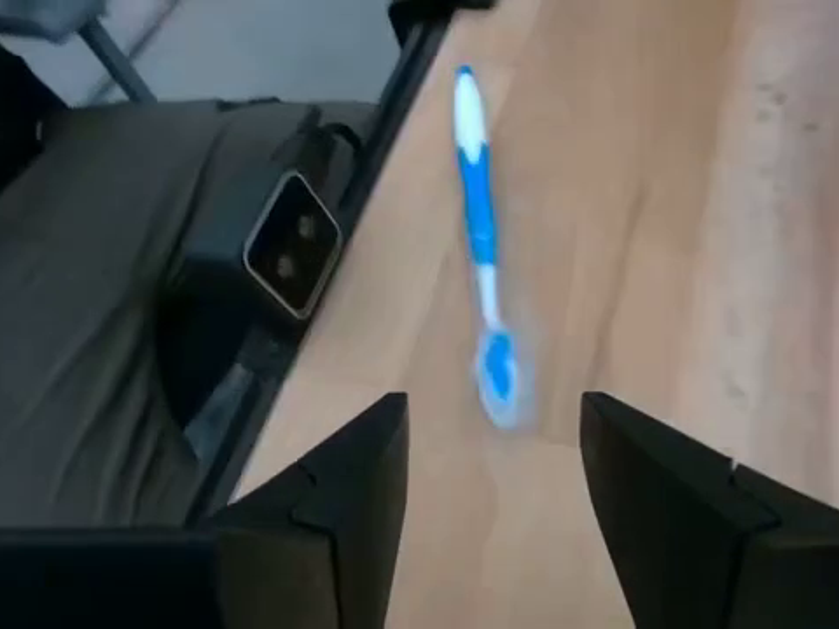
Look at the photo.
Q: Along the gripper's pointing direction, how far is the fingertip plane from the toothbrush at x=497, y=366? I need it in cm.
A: 8.1 cm
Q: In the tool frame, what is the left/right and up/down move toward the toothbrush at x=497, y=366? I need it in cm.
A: right by 0.9 cm and down by 2.9 cm
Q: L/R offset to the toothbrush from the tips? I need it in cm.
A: right by 0.9 cm
